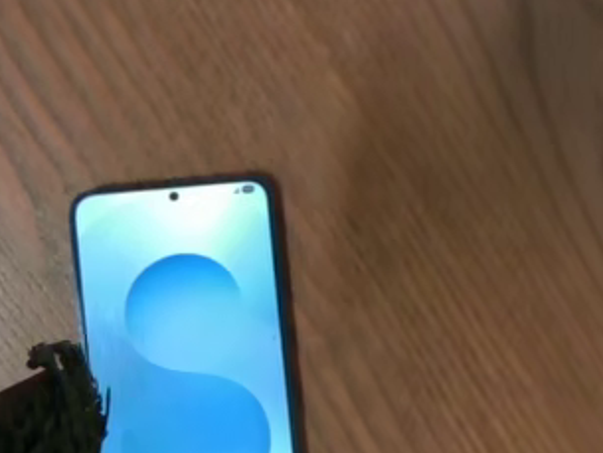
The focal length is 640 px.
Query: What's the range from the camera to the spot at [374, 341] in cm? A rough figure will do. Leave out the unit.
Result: 28
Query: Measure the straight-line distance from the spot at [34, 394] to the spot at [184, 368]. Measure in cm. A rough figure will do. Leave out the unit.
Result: 17
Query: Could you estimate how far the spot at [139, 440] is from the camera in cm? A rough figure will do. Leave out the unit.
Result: 26
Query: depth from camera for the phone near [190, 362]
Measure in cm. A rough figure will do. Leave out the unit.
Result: 26
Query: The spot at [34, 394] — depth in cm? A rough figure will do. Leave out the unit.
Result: 9
